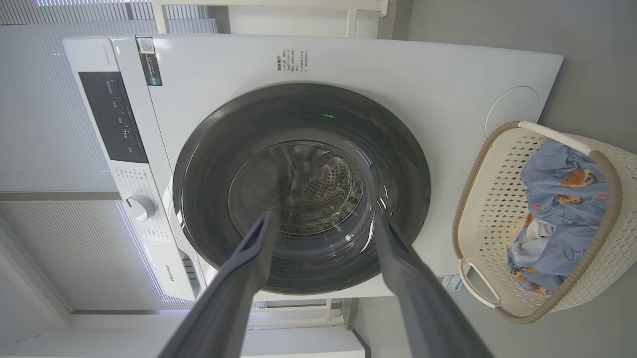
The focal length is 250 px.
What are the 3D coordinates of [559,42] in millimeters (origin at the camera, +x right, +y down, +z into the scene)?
(420, -239, 399)

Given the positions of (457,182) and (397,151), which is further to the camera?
(457,182)

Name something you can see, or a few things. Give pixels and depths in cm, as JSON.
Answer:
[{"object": "cream basket", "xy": [492, 198], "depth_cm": 45.9}, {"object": "crumpled blue clothes", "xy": [562, 198], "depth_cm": 32.8}, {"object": "white knob", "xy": [140, 207], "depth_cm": 44.0}, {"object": "white washing machine", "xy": [408, 65], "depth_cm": 36.4}]

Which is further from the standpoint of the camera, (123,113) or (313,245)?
(313,245)

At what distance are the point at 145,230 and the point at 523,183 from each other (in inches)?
27.44

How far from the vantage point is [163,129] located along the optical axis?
382 millimetres

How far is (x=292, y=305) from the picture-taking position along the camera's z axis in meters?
1.832

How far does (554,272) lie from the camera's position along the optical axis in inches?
13.57

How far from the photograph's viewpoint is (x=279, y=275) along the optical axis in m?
0.544

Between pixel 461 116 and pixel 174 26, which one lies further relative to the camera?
pixel 174 26

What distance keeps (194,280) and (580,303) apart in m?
0.684

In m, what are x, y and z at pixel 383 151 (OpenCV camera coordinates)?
(0.107, -0.045, 0.391)

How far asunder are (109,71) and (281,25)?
865 mm

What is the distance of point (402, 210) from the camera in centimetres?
45.4

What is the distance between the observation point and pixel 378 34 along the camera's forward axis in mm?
1062

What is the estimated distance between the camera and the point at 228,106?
329 millimetres

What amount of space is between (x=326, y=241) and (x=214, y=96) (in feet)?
1.233

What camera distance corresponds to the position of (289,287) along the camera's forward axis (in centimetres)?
54.9
